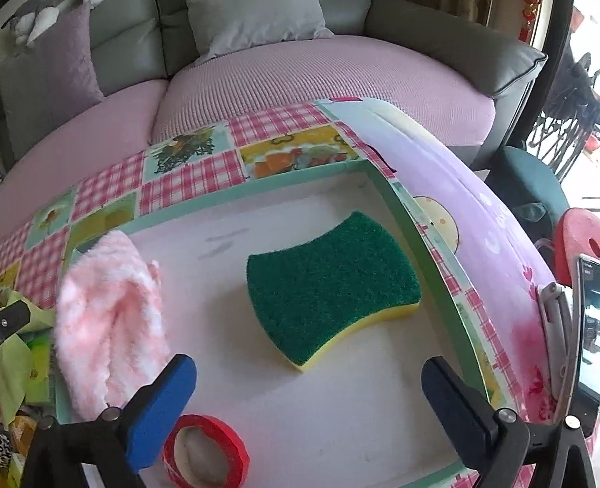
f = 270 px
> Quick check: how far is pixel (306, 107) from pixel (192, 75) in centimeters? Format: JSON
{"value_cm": 41.4}
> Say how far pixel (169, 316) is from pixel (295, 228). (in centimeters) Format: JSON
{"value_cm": 11.9}
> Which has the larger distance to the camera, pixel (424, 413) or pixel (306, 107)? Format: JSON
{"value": "pixel (306, 107)"}
